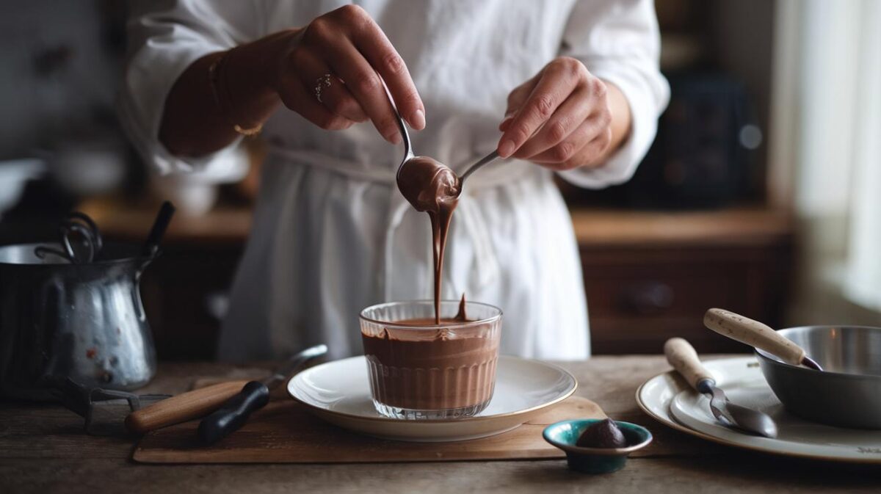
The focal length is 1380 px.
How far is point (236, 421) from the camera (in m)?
0.906
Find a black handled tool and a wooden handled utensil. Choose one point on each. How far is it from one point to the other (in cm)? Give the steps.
Black handled tool: pixel (251, 398), depth ≈ 93.2 cm
Wooden handled utensil: pixel (216, 401), depth ≈ 94.8 cm
Gap across the image ≈ 2.6 cm
Depth gap = 94.8 − 93.2 = 1.6 cm
Straight-line distance = √(gap across the image² + depth gap²) = √(2.6² + 1.6²) = 3.1 cm
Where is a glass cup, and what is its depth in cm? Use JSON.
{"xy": [431, 358], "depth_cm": 90.1}
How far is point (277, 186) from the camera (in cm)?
122.8
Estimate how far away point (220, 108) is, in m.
1.087
